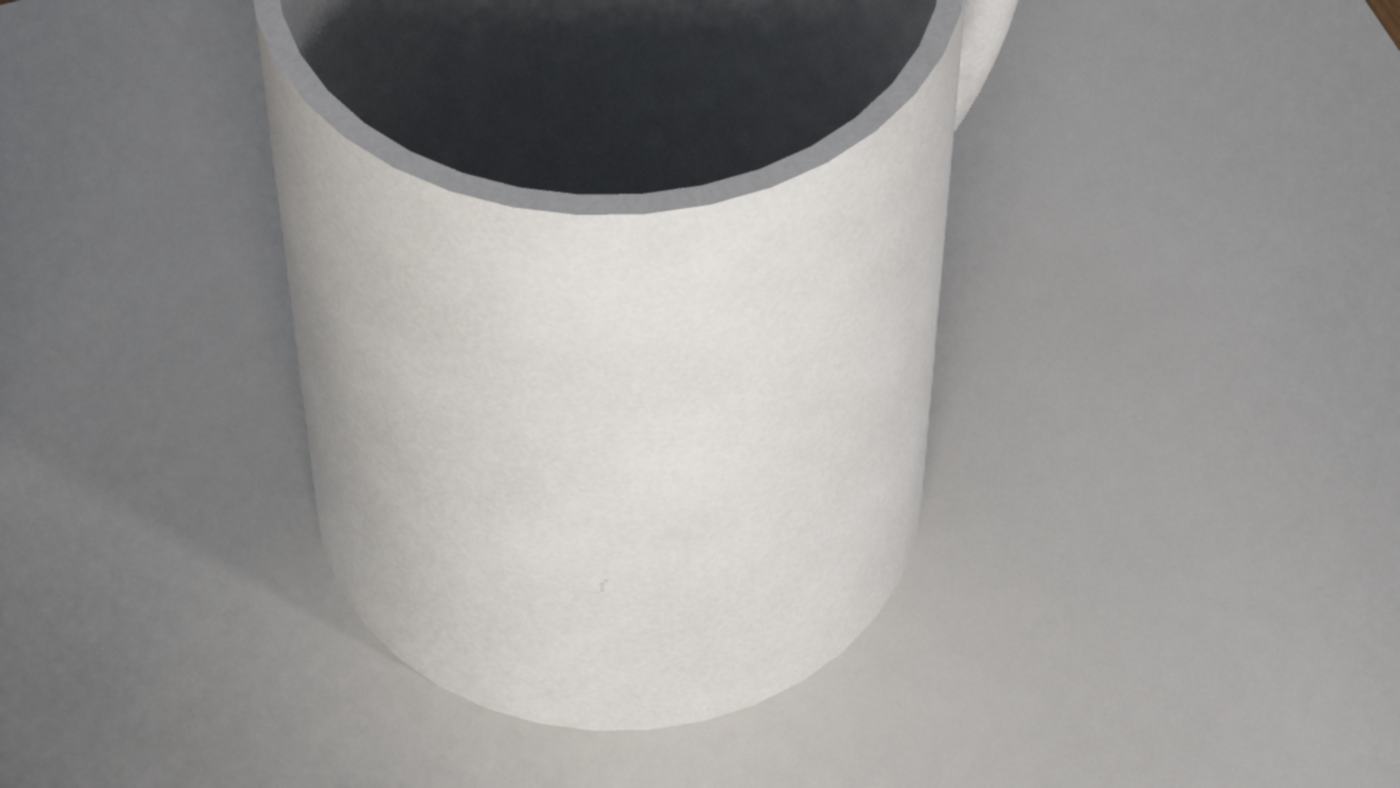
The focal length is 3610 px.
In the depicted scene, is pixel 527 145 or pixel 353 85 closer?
pixel 353 85

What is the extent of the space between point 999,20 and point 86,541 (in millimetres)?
142

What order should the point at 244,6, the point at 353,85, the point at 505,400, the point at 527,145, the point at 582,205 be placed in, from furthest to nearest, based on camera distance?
the point at 244,6 → the point at 527,145 → the point at 353,85 → the point at 505,400 → the point at 582,205

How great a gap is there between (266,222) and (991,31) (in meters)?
0.110

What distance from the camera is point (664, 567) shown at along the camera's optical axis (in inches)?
17.33

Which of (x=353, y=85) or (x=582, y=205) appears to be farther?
(x=353, y=85)

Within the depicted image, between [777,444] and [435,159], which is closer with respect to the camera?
[777,444]

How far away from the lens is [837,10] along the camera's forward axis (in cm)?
46.0

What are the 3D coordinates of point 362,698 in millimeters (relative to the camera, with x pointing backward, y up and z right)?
(-469, -40, -44)

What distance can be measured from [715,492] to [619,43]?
3.10 inches

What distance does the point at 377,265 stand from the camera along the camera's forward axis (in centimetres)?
41.1

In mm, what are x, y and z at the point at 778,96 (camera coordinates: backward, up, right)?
(-481, 40, 10)

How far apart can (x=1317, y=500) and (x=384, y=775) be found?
0.132 metres

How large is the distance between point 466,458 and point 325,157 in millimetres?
44

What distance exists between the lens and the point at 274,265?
517mm

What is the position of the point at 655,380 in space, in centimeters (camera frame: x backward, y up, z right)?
(-41.2, 0.2, -0.5)

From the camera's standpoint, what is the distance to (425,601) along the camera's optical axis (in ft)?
1.501

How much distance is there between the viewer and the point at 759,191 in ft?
1.288

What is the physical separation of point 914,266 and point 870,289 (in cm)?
1.1

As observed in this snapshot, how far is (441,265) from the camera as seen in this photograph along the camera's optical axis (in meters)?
0.403

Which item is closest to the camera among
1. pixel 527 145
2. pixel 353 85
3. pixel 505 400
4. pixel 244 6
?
pixel 505 400

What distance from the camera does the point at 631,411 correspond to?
41.6cm

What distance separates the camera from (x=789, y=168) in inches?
15.53
